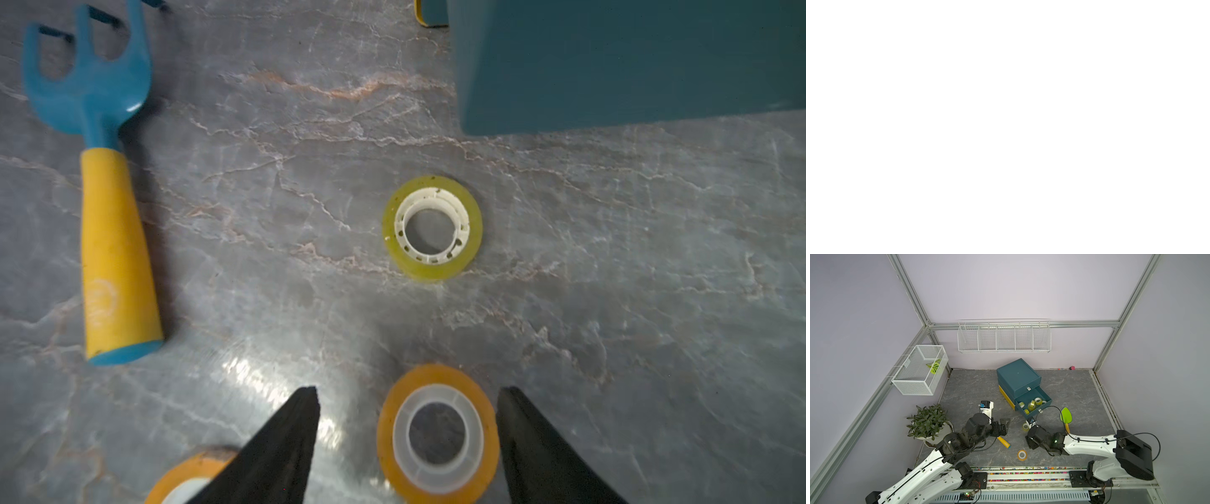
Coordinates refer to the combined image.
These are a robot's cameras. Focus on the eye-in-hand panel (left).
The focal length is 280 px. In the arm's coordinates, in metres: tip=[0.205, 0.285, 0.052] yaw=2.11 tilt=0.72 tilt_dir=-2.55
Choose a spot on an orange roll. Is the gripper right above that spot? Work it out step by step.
Orange roll: pixel (437, 431)
Going straight down, the gripper lands at: (408, 385)
Offset right in the picture ≈ 0.014 m
Offset up in the picture ≈ -0.020 m
Picture right, in the arm's axes = (cos(yaw), sin(yaw)) = (cos(2.11), sin(2.11)) = (-0.513, 0.858)
Picture up, in the arm's axes = (-sin(yaw), cos(yaw)) = (-0.858, -0.513)
Move = offset right × picture right + offset up × picture up = 0.014 × (-0.513, 0.858) + (-0.020) × (-0.858, -0.513) = (0.010, 0.022) m
Target = tip + move = (0.205, 0.285) + (0.010, 0.022) = (0.215, 0.307) m
Length of the move = √(0.010² + 0.022²) = 0.024 m
Lined up (within 0.02 m)? 0.024 ≥ 0.02, so no
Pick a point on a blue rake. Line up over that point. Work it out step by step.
Blue rake: pixel (116, 244)
Going straight down, the gripper lands at: (408, 385)
Offset right in the picture ≈ -0.141 m
Offset up in the picture ≈ 0.057 m
Picture right, in the arm's axes = (cos(yaw), sin(yaw)) = (cos(2.11), sin(2.11)) = (-0.513, 0.858)
Picture up, in the arm's axes = (-sin(yaw), cos(yaw)) = (-0.858, -0.513)
Move = offset right × picture right + offset up × picture up = -0.141 × (-0.513, 0.858) + 0.057 × (-0.858, -0.513) = (0.023, -0.150) m
Target = tip + move = (0.205, 0.285) + (0.023, -0.150) = (0.228, 0.135) m
Length of the move = √(0.023² + (-0.150)²) = 0.152 m
Lined up already (within 0.02 m)? 0.152 ≥ 0.02, so no
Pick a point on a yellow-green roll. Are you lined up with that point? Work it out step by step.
Yellow-green roll: pixel (431, 230)
Going straight down, the gripper lands at: (408, 385)
Offset right in the picture ≈ 0.012 m
Offset up in the picture ≈ 0.070 m
Picture right, in the arm's axes = (cos(yaw), sin(yaw)) = (cos(2.11), sin(2.11)) = (-0.513, 0.858)
Picture up, in the arm's axes = (-sin(yaw), cos(yaw)) = (-0.858, -0.513)
Move = offset right × picture right + offset up × picture up = 0.012 × (-0.513, 0.858) + 0.070 × (-0.858, -0.513) = (-0.066, -0.026) m
Target = tip + move = (0.205, 0.285) + (-0.066, -0.026) = (0.139, 0.259) m
Length of the move = √((-0.066)² + (-0.026)²) = 0.071 m
Lined up (within 0.02 m)? 0.071 ≥ 0.02, so no
